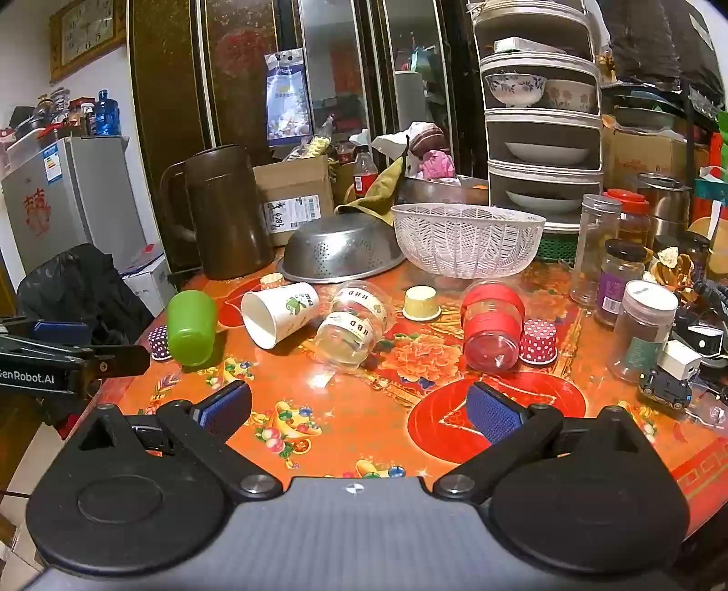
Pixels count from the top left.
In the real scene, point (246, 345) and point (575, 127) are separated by sixty-one centimetres, point to point.
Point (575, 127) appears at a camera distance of forty-two centimetres.
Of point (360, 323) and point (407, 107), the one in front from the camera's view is point (360, 323).
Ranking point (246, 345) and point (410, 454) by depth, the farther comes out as point (246, 345).
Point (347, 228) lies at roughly fifty-nine centimetres from the camera.
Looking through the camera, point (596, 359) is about thirty centimetres away.
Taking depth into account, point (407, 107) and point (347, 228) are eighty centimetres apart.
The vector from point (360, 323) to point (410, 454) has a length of thirteen centimetres.
